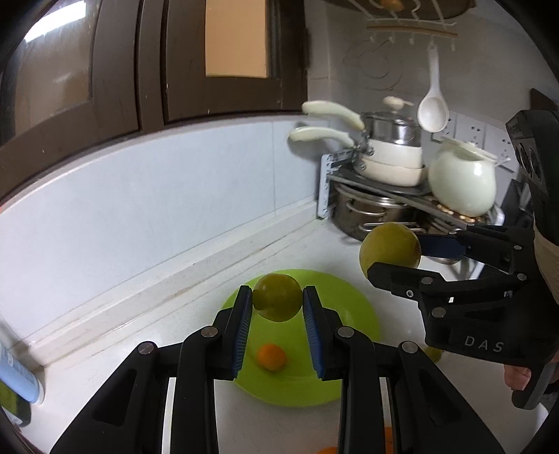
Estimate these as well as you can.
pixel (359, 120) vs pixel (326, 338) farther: pixel (359, 120)
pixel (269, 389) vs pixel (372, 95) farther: pixel (372, 95)
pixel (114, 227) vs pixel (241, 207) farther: pixel (241, 207)
